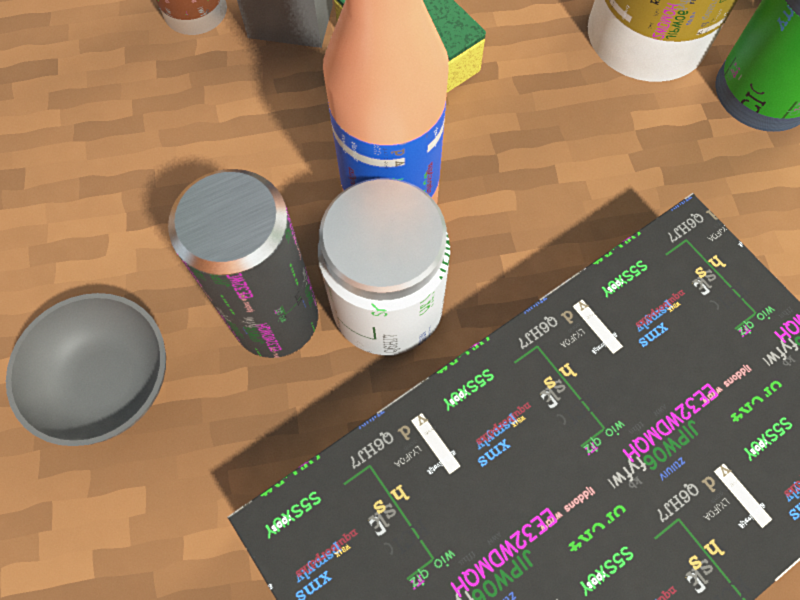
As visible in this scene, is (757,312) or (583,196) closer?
(757,312)

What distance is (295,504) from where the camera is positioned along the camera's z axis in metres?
0.351

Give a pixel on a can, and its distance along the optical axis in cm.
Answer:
(246, 259), 31.0 cm

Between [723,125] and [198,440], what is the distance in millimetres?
401

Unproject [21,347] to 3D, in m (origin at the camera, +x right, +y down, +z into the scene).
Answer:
(-0.215, 0.027, 0.407)

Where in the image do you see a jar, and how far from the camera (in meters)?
(384, 264), 0.344 meters

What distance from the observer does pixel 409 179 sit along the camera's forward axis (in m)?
0.386

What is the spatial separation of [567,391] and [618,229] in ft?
0.463

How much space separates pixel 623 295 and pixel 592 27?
226mm

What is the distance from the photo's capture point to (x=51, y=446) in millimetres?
414

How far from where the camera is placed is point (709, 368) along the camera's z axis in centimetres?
37.5

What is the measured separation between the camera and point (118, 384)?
16.64 inches

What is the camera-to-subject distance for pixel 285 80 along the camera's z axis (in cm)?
50.7

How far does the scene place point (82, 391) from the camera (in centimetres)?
42.1

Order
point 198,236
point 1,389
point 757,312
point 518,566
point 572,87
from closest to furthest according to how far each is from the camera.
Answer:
point 198,236, point 518,566, point 757,312, point 1,389, point 572,87

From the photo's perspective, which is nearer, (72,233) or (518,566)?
(518,566)

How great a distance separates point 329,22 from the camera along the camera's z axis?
1.724 ft

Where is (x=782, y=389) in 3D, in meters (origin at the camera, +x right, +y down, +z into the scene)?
(0.198, 0.046, 0.371)

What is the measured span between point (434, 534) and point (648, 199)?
26.3cm
